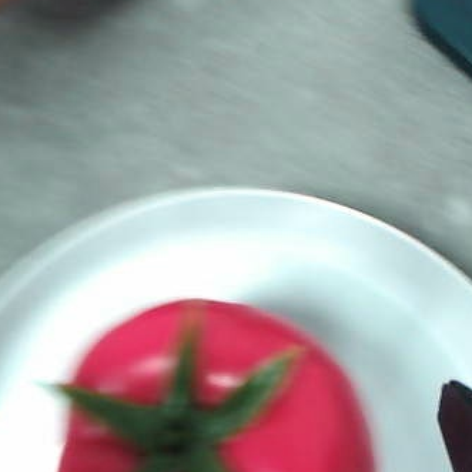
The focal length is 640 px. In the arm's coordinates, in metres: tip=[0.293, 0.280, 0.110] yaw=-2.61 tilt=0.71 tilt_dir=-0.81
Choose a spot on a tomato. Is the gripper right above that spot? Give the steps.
Tomato: at (213, 451)
Going straight down, the gripper lands at: (215, 407)
Gap right in the picture ≈ 0.000 m
Gap up in the picture ≈ -0.008 m
Picture right, in the arm's axes = (cos(yaw), sin(yaw)) = (cos(-2.61), sin(-2.61)) = (-0.862, -0.507)
Picture up, in the arm's axes = (-sin(yaw), cos(yaw)) = (0.507, -0.862)
Move = gap right · picture right + gap up · picture up = 0.000 · (-0.862, -0.507) + (-0.008) · (0.507, -0.862) = (-0.004, 0.007) m
Goal = tip + move = (0.293, 0.280) + (-0.004, 0.007) = (0.289, 0.287) m
Length of the move = √((-0.004)² + 0.007²) = 0.008 m
Lined up (within 0.02 m)? 0.008 < 0.02, so yes
